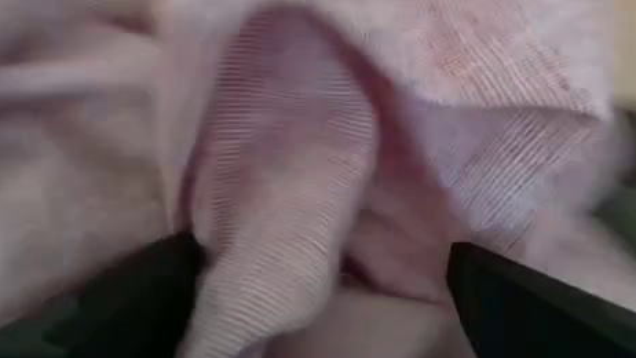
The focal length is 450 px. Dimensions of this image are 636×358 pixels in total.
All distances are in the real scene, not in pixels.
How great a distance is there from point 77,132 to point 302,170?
2.45 inches

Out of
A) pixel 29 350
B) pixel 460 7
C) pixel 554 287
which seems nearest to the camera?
pixel 29 350

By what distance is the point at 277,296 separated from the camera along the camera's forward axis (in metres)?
0.086

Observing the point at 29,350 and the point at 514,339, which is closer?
the point at 29,350

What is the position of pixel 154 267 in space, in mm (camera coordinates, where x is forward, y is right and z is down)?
(82, -31, 17)

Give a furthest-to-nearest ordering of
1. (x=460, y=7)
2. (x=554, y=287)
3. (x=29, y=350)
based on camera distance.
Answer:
1. (x=460, y=7)
2. (x=554, y=287)
3. (x=29, y=350)

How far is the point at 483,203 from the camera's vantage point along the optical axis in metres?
0.108

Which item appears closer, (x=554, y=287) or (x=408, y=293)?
(x=554, y=287)

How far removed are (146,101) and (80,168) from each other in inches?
0.97

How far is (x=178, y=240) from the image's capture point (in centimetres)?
9.9

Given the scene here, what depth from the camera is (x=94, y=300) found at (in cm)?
6.7

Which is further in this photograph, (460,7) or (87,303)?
(460,7)

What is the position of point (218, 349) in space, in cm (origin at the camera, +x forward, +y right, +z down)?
(8.3, -1.9, 3.2)

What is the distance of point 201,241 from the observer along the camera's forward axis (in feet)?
0.321

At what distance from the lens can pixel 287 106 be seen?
0.104m

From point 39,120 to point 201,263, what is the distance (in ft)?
0.197

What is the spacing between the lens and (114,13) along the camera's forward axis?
4.77 inches

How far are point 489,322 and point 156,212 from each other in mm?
81

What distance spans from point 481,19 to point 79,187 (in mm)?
104

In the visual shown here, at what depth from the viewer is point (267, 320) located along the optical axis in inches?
3.32

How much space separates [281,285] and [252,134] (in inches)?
1.41

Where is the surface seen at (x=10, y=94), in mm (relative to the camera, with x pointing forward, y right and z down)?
(108, -79, -22)

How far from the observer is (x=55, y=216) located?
0.102 m
